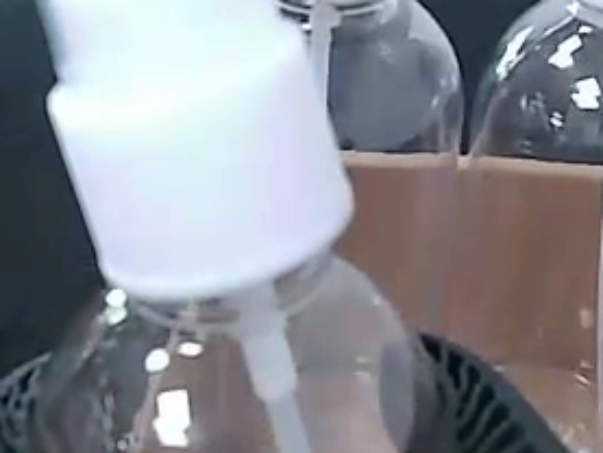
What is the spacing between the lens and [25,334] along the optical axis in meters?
0.219

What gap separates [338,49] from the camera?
0.449 feet

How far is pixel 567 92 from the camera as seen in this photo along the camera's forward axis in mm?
140

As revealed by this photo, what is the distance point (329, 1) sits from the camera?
13.2 centimetres

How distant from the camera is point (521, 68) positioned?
0.466ft

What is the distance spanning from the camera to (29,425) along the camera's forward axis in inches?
4.19

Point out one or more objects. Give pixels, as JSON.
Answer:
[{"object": "capped bottle", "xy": [168, 72]}]

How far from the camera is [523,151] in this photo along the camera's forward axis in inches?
5.77
